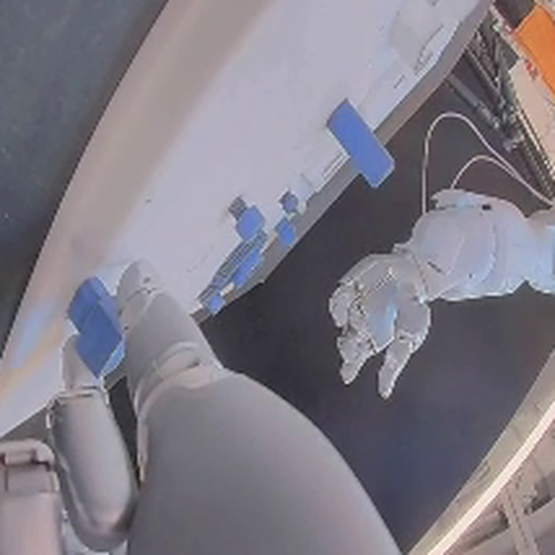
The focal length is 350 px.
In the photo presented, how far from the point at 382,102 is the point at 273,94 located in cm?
24.0

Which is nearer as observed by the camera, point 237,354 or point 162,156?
point 162,156

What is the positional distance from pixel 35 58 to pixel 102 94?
0.075 ft

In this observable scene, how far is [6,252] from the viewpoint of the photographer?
0.252 ft

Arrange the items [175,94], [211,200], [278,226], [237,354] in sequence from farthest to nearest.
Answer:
1. [237,354]
2. [278,226]
3. [211,200]
4. [175,94]

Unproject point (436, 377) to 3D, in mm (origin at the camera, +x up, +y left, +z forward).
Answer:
(-282, -658, 1364)

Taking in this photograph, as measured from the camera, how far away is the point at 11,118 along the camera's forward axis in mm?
56

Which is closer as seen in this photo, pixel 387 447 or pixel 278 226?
pixel 278 226

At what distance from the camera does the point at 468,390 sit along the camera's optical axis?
137.7 cm

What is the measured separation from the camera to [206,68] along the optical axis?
78mm

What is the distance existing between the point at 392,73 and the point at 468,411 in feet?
4.673

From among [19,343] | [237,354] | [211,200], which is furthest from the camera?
[237,354]

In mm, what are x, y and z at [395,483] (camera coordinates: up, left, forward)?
(-625, -510, 1299)

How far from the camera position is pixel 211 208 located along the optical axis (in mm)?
149

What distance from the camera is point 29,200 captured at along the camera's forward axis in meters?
0.075

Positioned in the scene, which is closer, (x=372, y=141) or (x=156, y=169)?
(x=156, y=169)

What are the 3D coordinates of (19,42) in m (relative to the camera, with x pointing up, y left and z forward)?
(0.038, 0.042, 0.049)

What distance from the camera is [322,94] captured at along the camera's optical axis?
0.488ft

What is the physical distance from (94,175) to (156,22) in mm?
35

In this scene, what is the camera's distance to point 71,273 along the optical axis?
0.338ft

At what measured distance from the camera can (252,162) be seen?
14.9 centimetres

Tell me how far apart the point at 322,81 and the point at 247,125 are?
0.141 feet

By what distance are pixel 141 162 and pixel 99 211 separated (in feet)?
0.057
